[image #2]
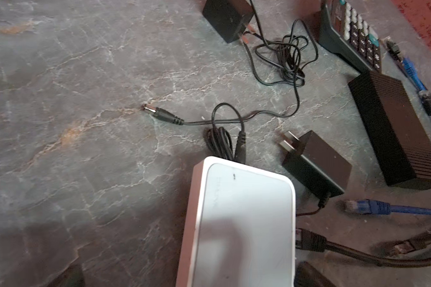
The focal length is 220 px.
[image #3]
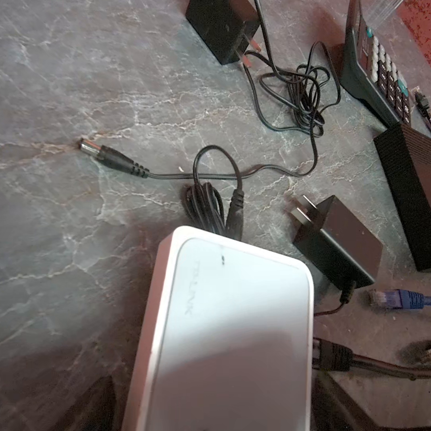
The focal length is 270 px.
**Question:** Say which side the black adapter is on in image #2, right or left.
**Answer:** right

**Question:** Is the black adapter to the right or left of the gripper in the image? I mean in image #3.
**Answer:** right

